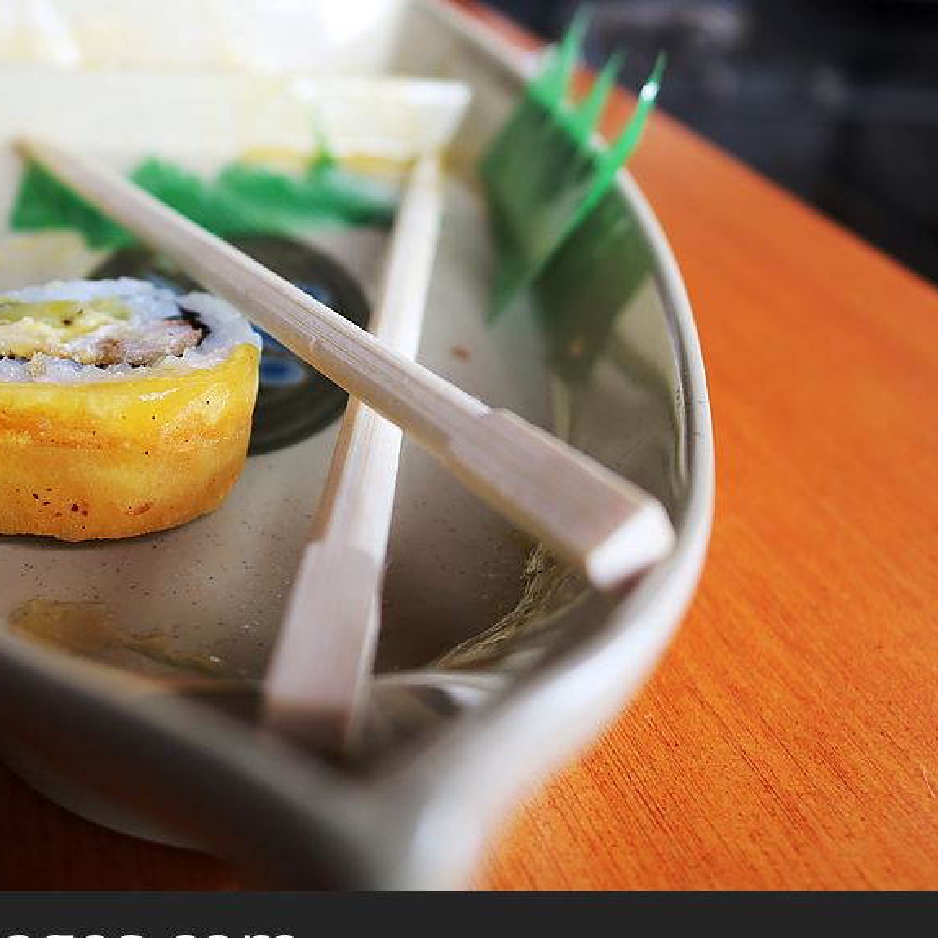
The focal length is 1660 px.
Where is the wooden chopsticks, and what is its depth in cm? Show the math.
Position in the image: (407, 393)
Opposite edges: (25, 144), (656, 560)
Size in the image = √((656 - 25)² + (560 - 144)²) = 756 px
Actual size ≈ 9.0 cm
Distance = focal length × actual size / size in the image = 1660 × 9.0 / 756 = 19.8 cm
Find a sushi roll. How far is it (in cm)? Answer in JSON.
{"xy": [72, 407], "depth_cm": 22.2}
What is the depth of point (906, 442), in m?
0.285
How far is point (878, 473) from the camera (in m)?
0.277
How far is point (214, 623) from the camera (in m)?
0.221
